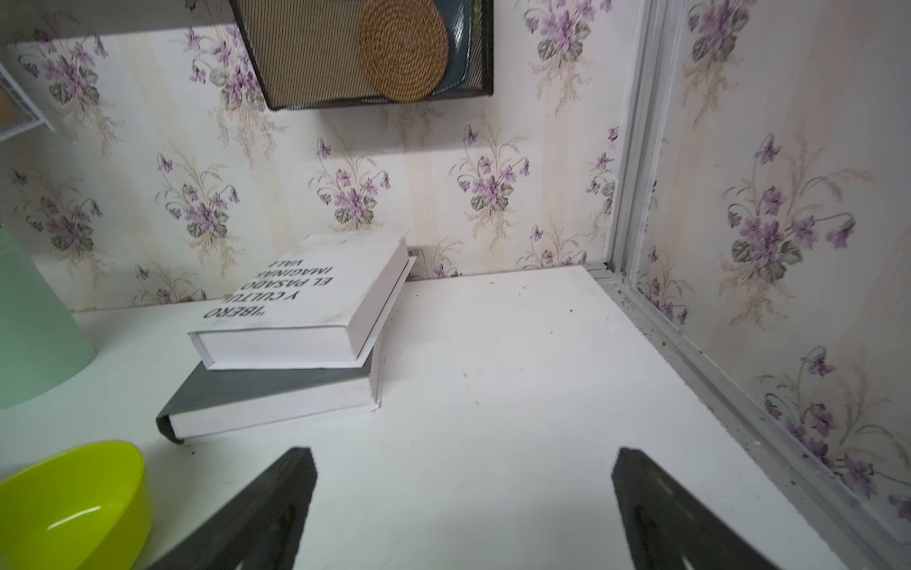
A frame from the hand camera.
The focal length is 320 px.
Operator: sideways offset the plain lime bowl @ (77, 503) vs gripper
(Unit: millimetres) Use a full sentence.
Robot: To line the gripper up with the plain lime bowl @ (77, 503), it needs to move 257 mm to the left.
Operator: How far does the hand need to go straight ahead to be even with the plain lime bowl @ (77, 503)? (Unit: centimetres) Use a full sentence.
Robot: Moving straight along its axis, the tool tip reaches the level of the plain lime bowl @ (77, 503) after 6.6 cm.
